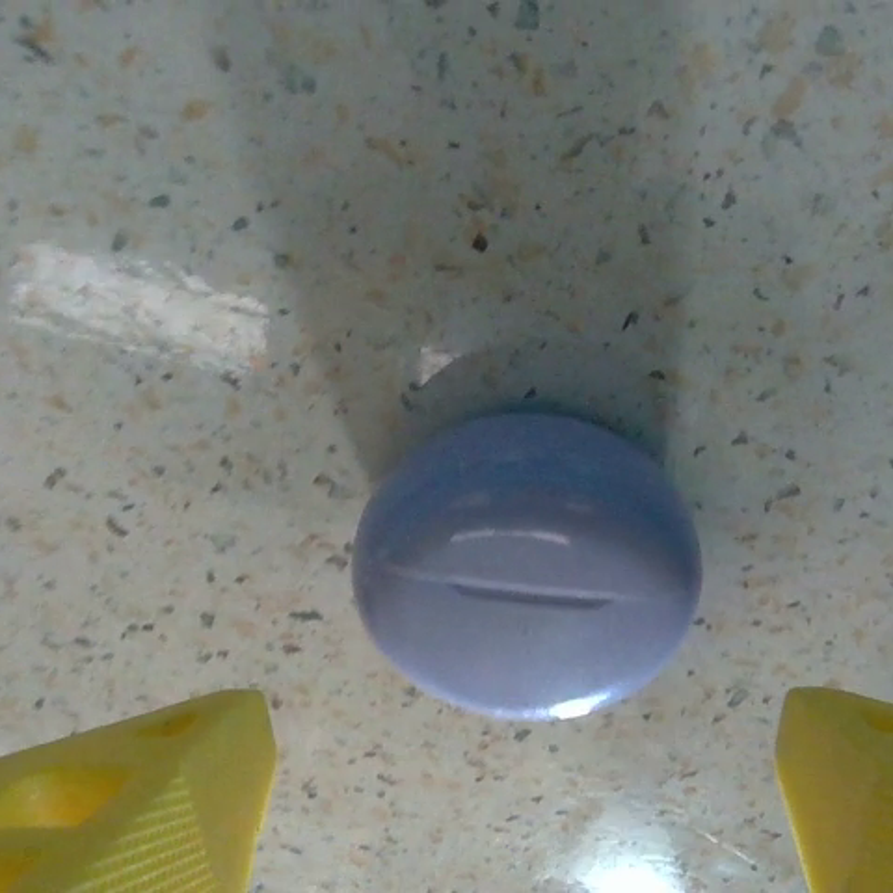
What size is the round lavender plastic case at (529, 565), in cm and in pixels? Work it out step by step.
Real size ~ 4.8 cm
Edge pixels: (352, 565), (700, 565)
Apparent size = 700 - 352 = 348 px
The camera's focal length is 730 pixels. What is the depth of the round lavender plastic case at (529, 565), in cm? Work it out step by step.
Depth = focal length * real size / apparent size = 730 * 4.8 / 348 = 10.1 cm
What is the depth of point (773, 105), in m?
0.082
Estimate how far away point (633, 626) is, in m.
0.098
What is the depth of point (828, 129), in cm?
8.3
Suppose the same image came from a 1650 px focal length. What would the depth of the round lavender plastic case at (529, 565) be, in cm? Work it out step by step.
Depth = focal length * real size / apparent size = 1650 * 4.8 / 348 = 22.8 cm
